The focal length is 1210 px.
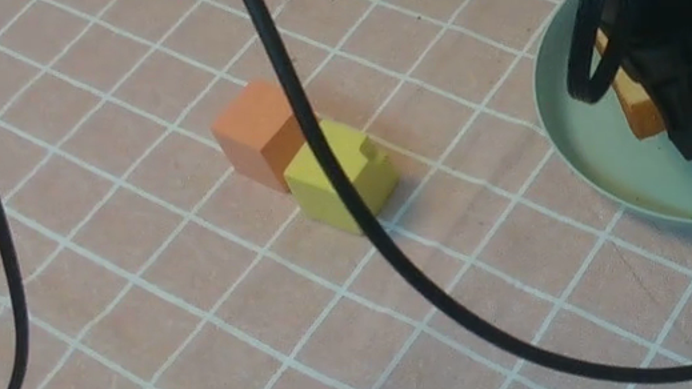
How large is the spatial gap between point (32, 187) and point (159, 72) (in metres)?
0.085

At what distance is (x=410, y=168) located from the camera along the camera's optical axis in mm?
568

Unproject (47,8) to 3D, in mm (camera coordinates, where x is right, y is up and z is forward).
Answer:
(-160, 101, 685)

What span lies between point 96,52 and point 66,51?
0.018 m

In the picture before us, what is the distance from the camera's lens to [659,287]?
0.500 metres

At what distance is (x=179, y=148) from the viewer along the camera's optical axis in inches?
23.85

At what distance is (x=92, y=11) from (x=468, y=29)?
20.8 centimetres

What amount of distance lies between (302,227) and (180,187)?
0.067 m

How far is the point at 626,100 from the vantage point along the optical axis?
1.669ft

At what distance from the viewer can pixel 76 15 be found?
677mm

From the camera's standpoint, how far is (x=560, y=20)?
23.12 inches

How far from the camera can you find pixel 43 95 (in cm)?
64.6

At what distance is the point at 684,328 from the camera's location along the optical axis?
487 mm

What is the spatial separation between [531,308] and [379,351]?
0.219 ft

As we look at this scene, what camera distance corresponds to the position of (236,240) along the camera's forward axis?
1.858 feet

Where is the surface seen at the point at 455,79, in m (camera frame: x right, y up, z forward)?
(0.054, 0.057, 0.594)

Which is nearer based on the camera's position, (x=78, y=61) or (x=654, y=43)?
(x=654, y=43)

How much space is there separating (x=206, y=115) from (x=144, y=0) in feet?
0.311

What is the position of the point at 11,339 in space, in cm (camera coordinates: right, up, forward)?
(-14.6, -6.4, 56.2)
